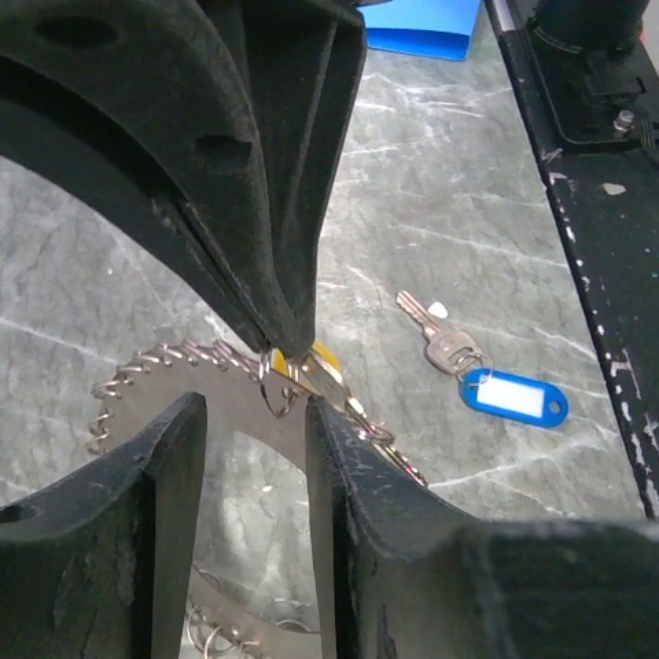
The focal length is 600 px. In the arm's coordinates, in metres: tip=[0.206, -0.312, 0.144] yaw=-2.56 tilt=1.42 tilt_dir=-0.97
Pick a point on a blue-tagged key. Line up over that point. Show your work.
Blue-tagged key: pixel (504, 394)
Spot straight below the gripper: (254, 402)
Error right in the picture ≈ 0.098 m
Error up in the picture ≈ 0.056 m
Picture right, in the arm's axes = (cos(yaw), sin(yaw)) = (cos(-2.56), sin(-2.56)) = (-0.836, -0.549)
Picture up, in the arm's axes = (-sin(yaw), cos(yaw)) = (0.549, -0.836)
Move = error right × picture right + error up × picture up = 0.098 × (-0.836, -0.549) + 0.056 × (0.549, -0.836) = (-0.051, -0.101) m
Goal = tip + move = (0.206, -0.312) + (-0.051, -0.101) = (0.155, -0.413) m
Distance to move = √((-0.051)² + (-0.101)²) = 0.113 m
Lined up before moving (within 0.02 m)? 0.113 ≥ 0.02, so no
